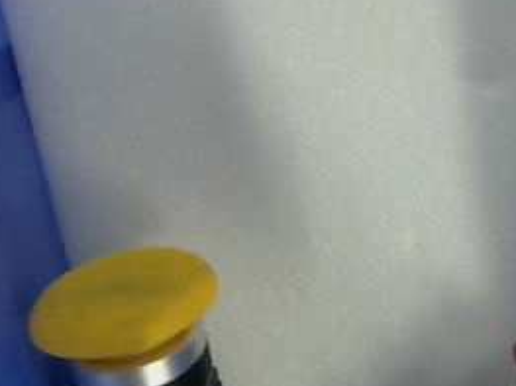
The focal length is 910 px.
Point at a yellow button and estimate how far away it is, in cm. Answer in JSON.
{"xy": [116, 308], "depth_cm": 18.6}
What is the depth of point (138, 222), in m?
0.215
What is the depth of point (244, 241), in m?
0.218
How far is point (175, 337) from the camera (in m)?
0.189
